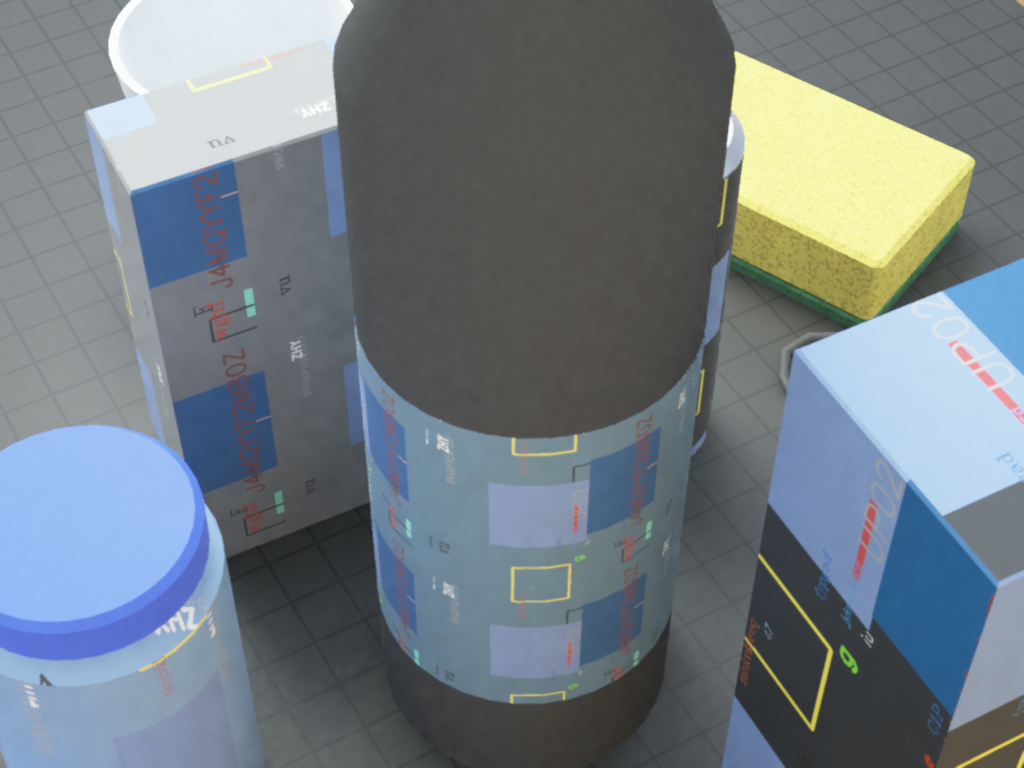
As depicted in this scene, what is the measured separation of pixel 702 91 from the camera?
0.378 m

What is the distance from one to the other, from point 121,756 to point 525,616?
109 mm

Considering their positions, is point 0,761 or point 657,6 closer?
point 657,6

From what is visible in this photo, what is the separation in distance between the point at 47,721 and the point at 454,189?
6.83 inches

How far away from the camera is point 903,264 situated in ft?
2.153

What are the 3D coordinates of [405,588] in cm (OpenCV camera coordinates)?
(-2.9, 5.6, 49.6)

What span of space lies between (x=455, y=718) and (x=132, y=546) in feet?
0.436

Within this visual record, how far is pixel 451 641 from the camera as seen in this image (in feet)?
1.631

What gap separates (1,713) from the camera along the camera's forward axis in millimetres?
451

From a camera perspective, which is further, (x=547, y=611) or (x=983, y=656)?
(x=547, y=611)

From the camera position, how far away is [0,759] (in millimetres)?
544

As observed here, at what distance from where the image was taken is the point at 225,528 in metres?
0.582

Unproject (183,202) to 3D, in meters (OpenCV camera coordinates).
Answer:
(-0.087, -0.048, 0.481)

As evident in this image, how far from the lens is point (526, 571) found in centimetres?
46.4

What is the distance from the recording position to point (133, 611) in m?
0.422

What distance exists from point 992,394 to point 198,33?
37.6cm

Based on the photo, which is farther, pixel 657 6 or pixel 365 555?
pixel 365 555

